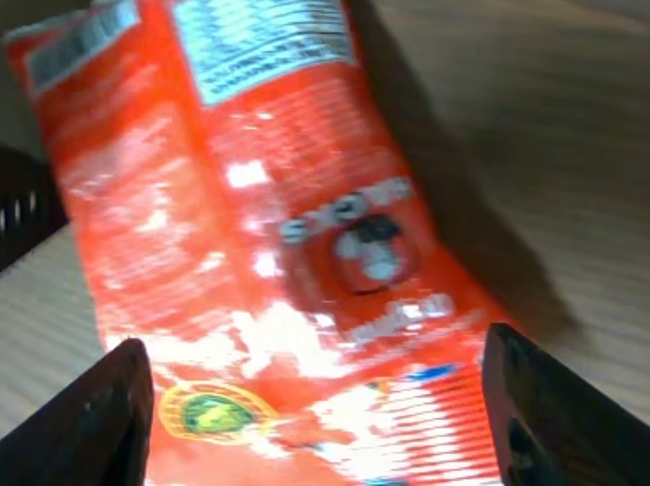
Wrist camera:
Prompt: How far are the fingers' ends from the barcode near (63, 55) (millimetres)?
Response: 116 millimetres

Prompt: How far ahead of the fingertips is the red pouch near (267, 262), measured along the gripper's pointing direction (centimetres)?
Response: 4.3 centimetres

